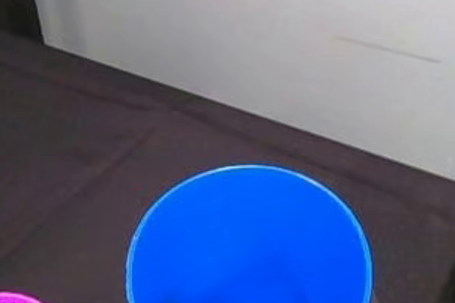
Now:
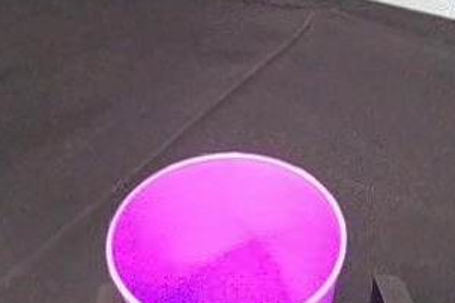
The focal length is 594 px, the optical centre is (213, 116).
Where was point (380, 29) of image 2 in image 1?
[215, 131]
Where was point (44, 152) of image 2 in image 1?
out of view
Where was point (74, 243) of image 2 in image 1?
out of view
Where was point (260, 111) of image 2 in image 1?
[95, 213]
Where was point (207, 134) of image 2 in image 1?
[46, 236]
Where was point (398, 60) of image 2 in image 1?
[222, 163]
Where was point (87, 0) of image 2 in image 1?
out of view
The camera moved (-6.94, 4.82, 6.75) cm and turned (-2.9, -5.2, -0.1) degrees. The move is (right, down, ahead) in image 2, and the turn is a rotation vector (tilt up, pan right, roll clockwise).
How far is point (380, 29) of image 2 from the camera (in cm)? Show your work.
In image 1: (215, 131)
Lens distortion: small
With the camera's turn undone = (215, 131) rotated by (2.9, 5.2, 0.1) degrees = (269, 101)
Disparity in x = 269 - 380 = -111 px
Pixels from centre = 269 - 213 = 56 px
Depth = (focal length * move right - pixels from centre * move ahead) / disparity = (594 * (-6.94) - 56 * 6.75) / (-111) = (-4122.36 - 378) / (-111) = -4500.36 / (-111) = 40.5 cm
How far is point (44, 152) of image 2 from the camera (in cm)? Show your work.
In image 1: out of view, so can't triangulate
Estimated depth ~ 32.4 cm
